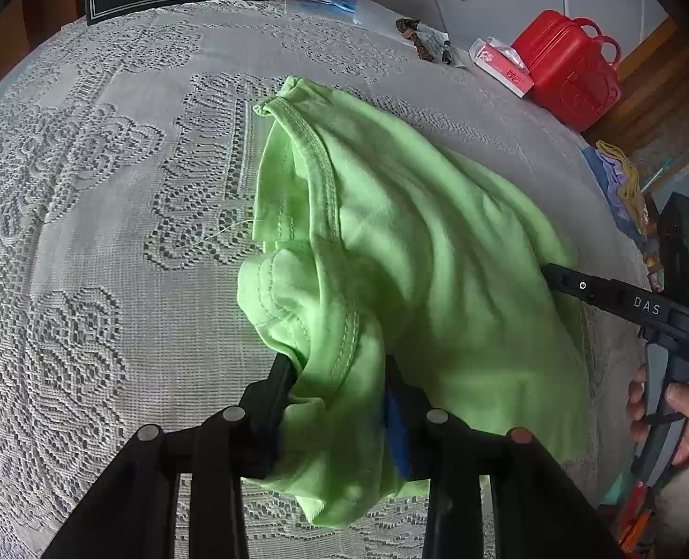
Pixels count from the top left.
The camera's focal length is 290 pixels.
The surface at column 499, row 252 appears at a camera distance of 194 mm.
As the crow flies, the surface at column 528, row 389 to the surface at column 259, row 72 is 358 mm.
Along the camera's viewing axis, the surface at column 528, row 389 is 163 mm out.
